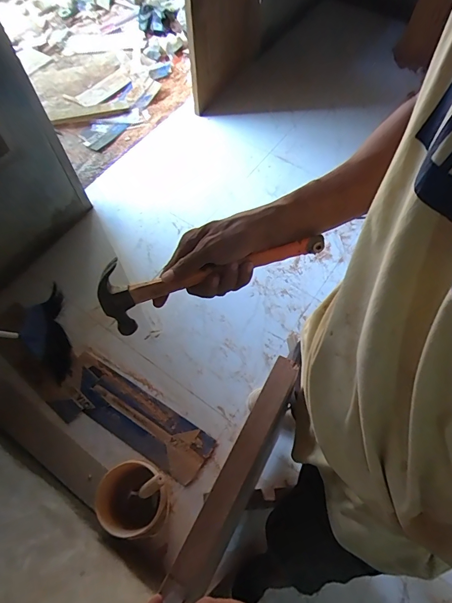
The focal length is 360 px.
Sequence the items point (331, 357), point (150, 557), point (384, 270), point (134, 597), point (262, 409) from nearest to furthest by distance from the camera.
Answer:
point (384, 270)
point (331, 357)
point (262, 409)
point (134, 597)
point (150, 557)

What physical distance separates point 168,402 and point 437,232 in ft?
3.83

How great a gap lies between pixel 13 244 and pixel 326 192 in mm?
1388

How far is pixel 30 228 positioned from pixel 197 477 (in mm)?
1124

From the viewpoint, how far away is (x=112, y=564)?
2.894 feet

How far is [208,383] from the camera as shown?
4.288ft

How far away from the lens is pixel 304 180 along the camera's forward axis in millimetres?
1784

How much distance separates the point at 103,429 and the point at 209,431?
14.38 inches

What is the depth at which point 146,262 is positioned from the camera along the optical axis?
5.070ft

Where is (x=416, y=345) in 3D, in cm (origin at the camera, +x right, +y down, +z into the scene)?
(14.7, 3.4, 28.0)

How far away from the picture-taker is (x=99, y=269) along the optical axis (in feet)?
5.15

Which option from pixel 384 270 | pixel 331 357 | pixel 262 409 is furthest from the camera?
pixel 262 409

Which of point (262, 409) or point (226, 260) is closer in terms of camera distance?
point (226, 260)

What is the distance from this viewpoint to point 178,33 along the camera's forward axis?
205.7cm

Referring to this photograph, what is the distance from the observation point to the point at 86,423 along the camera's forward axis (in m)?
1.24

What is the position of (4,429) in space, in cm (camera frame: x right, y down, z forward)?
(-72.3, 41.7, 118.2)

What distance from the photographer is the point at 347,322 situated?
0.36m

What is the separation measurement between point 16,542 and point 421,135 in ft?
2.92

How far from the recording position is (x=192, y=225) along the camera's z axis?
161.7cm

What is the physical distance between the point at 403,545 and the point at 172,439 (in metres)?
0.92

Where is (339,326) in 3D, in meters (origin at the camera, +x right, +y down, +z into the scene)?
(0.114, 0.025, 0.364)

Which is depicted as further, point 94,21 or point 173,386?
point 94,21

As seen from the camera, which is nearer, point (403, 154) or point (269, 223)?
point (403, 154)
